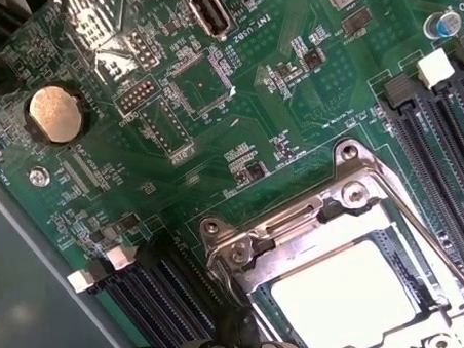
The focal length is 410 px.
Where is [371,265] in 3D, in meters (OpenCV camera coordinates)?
(0.049, 0.032, 0.144)

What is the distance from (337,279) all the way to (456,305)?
47 mm

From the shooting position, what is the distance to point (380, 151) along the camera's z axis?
0.456ft

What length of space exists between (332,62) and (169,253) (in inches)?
3.43

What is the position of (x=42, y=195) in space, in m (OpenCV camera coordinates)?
(-0.075, 0.008, 0.155)

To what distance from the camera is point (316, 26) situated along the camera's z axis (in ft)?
0.423

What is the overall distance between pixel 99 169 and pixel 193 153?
37 mm

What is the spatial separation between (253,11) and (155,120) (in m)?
0.047

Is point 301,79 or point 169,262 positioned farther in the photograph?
point 169,262

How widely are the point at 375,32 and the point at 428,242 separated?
66 millimetres

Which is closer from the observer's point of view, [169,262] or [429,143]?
[429,143]

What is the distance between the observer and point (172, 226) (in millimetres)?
154

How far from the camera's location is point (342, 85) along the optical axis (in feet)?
0.439

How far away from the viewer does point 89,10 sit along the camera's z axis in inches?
5.22

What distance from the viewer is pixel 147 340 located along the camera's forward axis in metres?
0.168

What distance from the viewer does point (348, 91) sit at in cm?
13.4

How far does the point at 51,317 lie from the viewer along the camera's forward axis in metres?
0.163

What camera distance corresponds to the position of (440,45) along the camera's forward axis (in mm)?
128

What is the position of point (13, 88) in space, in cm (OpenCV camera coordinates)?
(-7.8, -3.0, 13.9)

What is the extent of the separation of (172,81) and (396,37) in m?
0.071

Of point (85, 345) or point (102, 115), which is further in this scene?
point (85, 345)
